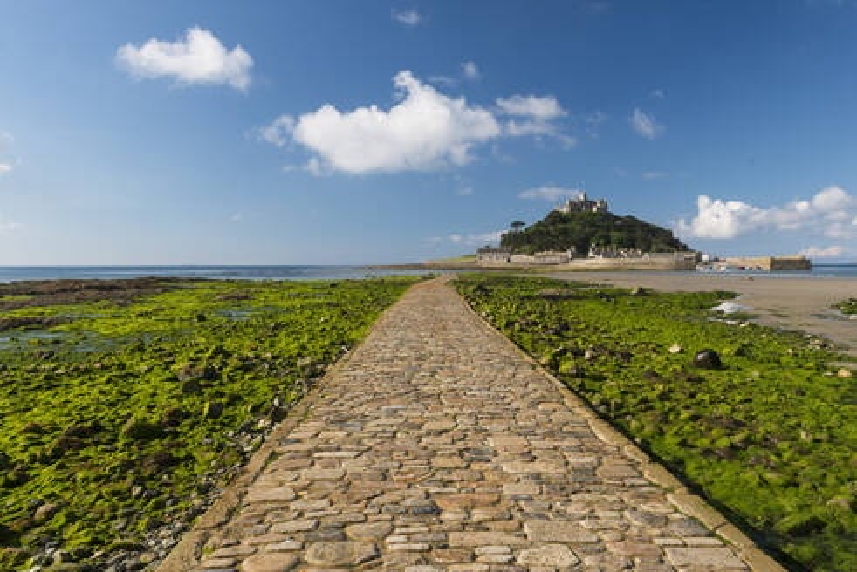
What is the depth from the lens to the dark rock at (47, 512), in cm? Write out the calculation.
Edge pixels: (33, 518), (58, 506)
True span parallel to the image plane ≈ 32.0 cm
Apparent span = sqrt((58 - 33)^2 + (518 - 506)^2) = 28 px
Focal length ≈ 430 px
Depth = focal length * true span / apparent span = 430 * 32.0 / 28 = 491.4 cm
